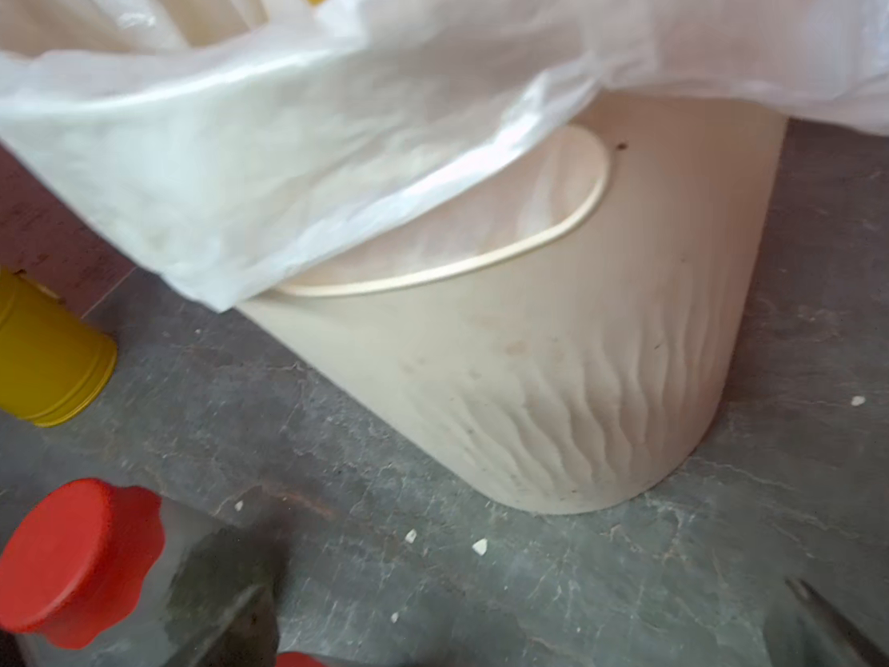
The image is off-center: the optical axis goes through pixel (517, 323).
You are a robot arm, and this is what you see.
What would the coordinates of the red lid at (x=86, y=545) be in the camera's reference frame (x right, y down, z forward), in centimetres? [-19.8, 10.0, 24.8]
